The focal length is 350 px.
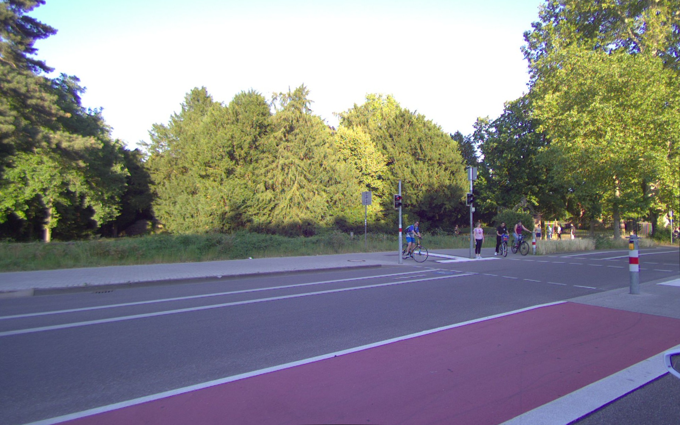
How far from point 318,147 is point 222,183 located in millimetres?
9828

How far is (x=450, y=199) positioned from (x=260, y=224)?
20.3 meters

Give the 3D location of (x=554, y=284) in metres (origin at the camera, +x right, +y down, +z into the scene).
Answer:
(5.20, 1.64, 8.58)

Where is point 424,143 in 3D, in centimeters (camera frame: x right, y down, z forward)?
(941, -788, 4005)

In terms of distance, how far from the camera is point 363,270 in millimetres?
11840

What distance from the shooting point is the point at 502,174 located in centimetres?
4773

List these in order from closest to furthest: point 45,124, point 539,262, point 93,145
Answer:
point 539,262 < point 93,145 < point 45,124

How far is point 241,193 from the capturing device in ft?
107

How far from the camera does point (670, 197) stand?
31.7 meters

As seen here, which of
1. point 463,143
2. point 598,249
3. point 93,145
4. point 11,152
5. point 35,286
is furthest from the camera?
point 463,143

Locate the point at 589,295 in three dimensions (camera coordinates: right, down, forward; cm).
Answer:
(516, 161, 730)

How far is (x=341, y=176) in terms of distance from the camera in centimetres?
3519

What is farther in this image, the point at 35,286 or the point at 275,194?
the point at 275,194

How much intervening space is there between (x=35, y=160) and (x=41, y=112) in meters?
10.0

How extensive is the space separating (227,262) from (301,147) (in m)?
23.8

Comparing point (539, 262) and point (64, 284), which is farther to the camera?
point (539, 262)

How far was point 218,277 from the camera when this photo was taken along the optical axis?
425 inches

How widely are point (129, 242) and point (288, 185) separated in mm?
22071

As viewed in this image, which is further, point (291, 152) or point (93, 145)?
point (291, 152)

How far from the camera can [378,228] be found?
37.8m

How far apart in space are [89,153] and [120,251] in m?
26.8

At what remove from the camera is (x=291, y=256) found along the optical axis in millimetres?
15704

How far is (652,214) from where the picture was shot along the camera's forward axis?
105ft
